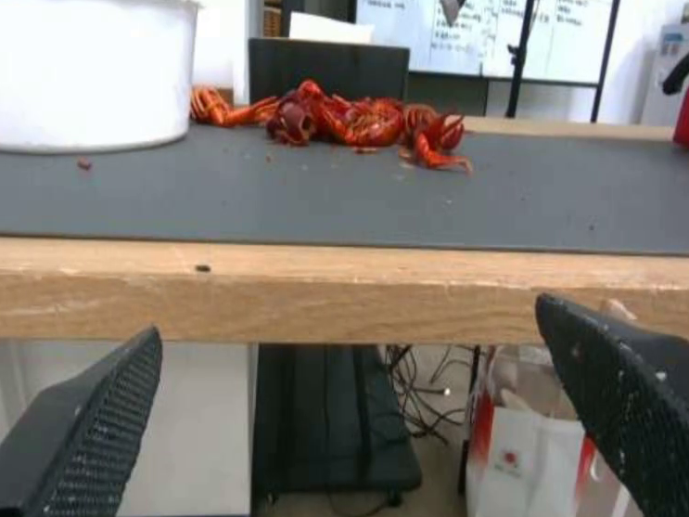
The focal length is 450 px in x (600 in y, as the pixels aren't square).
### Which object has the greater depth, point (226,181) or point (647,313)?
Point (226,181)

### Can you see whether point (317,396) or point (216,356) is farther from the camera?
Point (317,396)

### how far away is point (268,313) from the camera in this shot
17.1 cm

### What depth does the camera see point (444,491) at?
120.9 cm

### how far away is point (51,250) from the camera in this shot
17.2 cm

